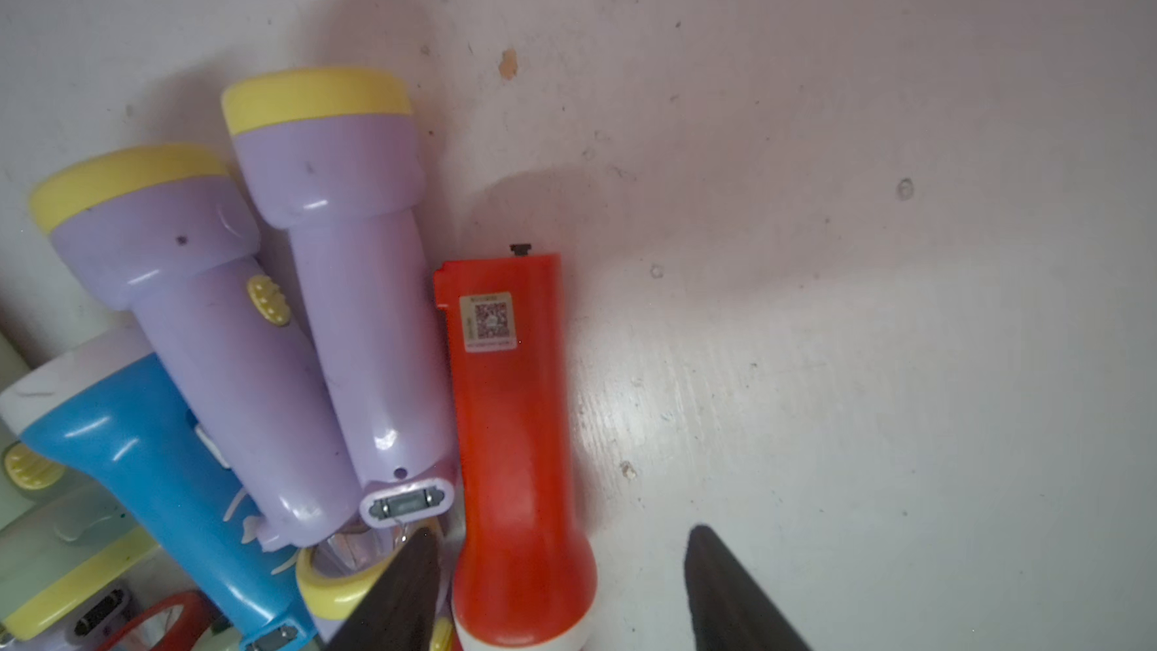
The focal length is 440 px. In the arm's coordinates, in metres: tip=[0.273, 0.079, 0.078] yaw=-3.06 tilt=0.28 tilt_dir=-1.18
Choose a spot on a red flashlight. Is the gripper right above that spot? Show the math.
Red flashlight: at (510, 427)
Going straight down, the gripper lands at: (583, 414)
Gap right in the picture ≈ -0.019 m
Gap up in the picture ≈ 0.011 m (measured in the arm's xy plane; from this camera angle, the point appears below the landing spot)
Picture right, in the arm's axes = (cos(yaw), sin(yaw)) = (cos(-3.06), sin(-3.06)) = (-0.997, -0.082)
Picture up, in the arm's axes = (-sin(yaw), cos(yaw)) = (0.082, -0.997)
Move = gap right × picture right + gap up × picture up = -0.019 × (-0.997, -0.082) + 0.011 × (0.082, -0.997) = (0.020, -0.009) m
Goal = tip + move = (0.273, 0.079) + (0.020, -0.009) = (0.293, 0.070) m
Distance to move = √(0.020² + (-0.009)²) = 0.022 m
Lined up (within 0.02 m)? 0.022 ≥ 0.02, so no
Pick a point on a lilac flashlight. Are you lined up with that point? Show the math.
Lilac flashlight: at (360, 317)
Going straight down, the gripper lands at: (583, 414)
Gap right in the picture ≈ -0.060 m
Gap up in the picture ≈ 0.040 m
Picture right, in the arm's axes = (cos(yaw), sin(yaw)) = (cos(-3.06), sin(-3.06)) = (-0.997, -0.082)
Picture up, in the arm's axes = (-sin(yaw), cos(yaw)) = (0.082, -0.997)
Move = gap right × picture right + gap up × picture up = -0.060 × (-0.997, -0.082) + 0.040 × (0.082, -0.997) = (0.063, -0.035) m
Goal = tip + move = (0.273, 0.079) + (0.063, -0.035) = (0.336, 0.044) m
Distance to move = √(0.063² + (-0.035)²) = 0.072 m
Lined up (within 0.02 m)? 0.072 ≥ 0.02, so no
